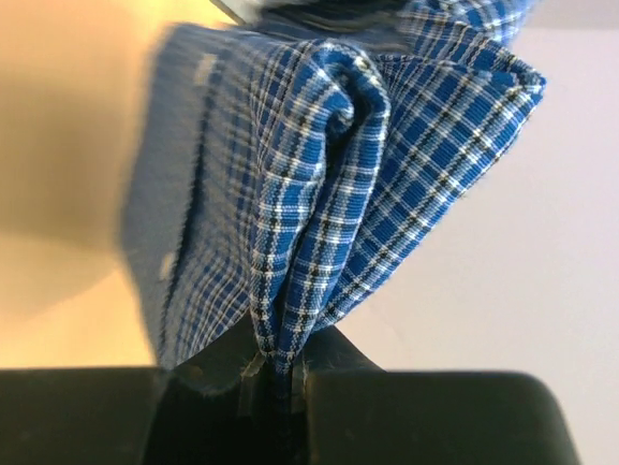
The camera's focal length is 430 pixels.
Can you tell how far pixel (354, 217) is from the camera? 0.089 metres
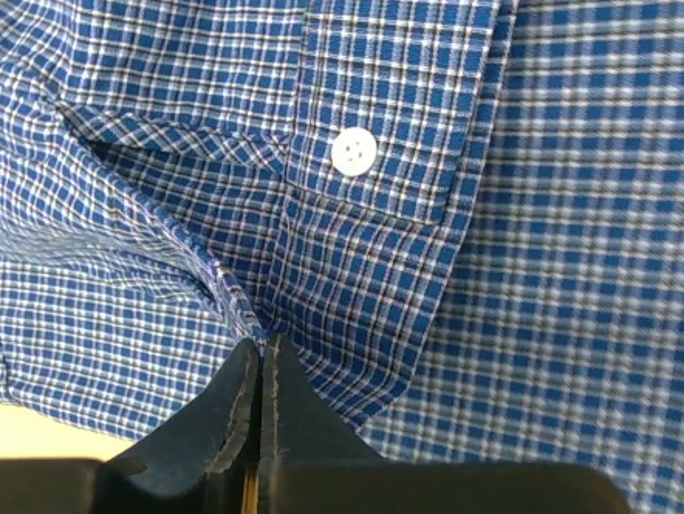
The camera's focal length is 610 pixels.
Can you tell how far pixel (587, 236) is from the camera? 0.164 metres
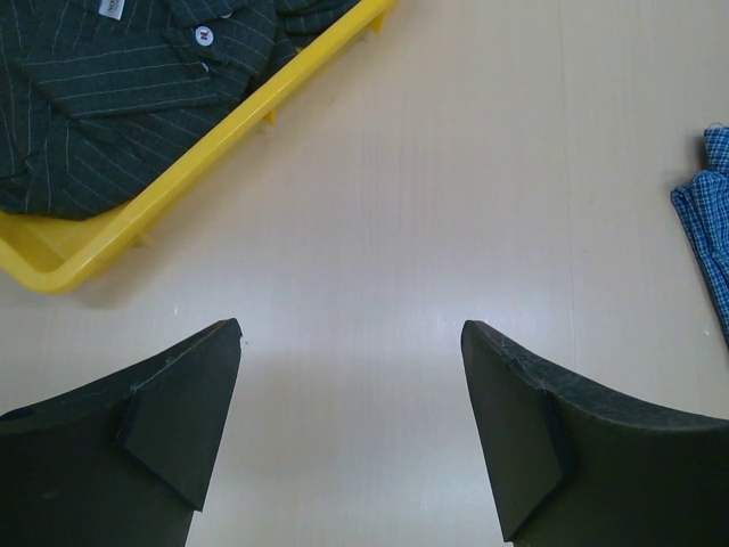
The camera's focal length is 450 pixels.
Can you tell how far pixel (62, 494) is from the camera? 0.063 metres
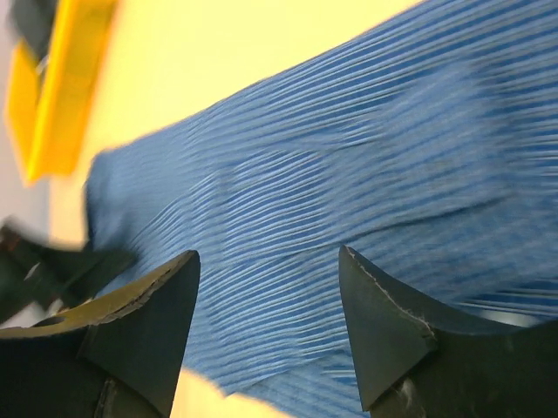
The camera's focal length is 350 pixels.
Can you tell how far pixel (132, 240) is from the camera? 0.395 metres
